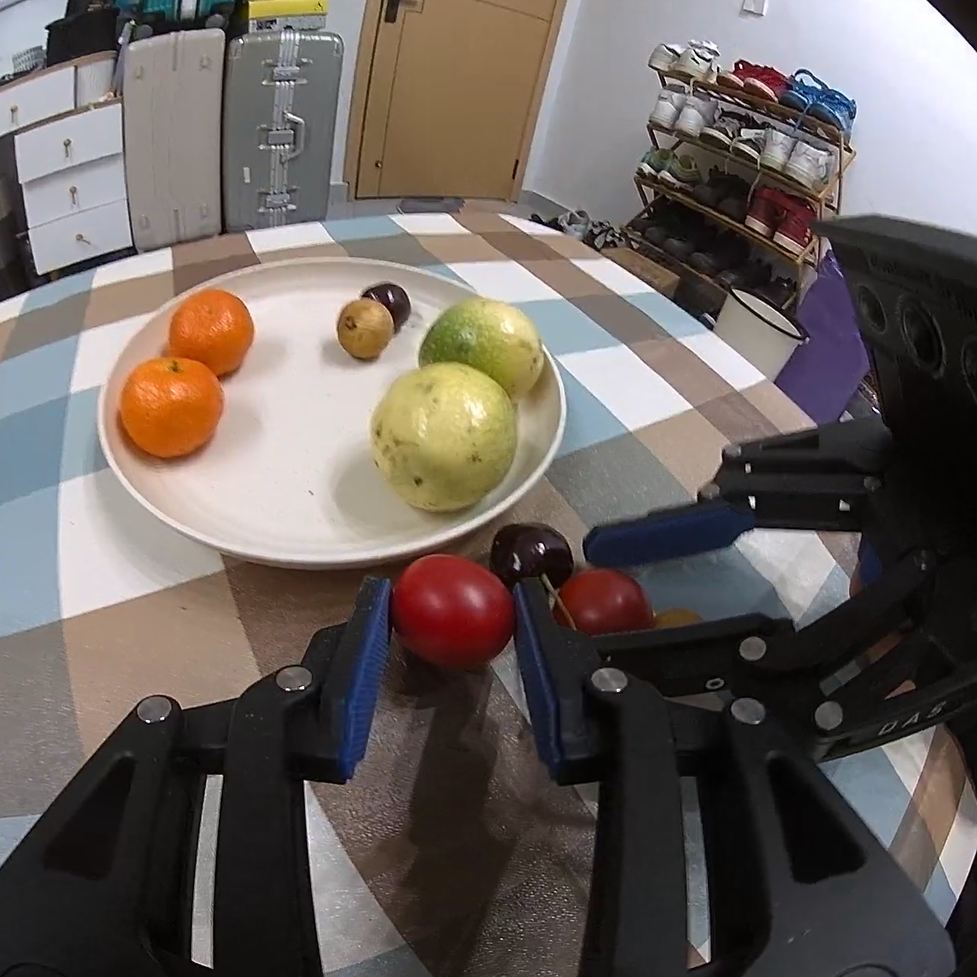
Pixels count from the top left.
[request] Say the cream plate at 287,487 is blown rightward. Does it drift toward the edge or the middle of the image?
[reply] the middle
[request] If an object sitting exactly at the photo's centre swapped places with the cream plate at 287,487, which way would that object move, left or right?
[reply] left
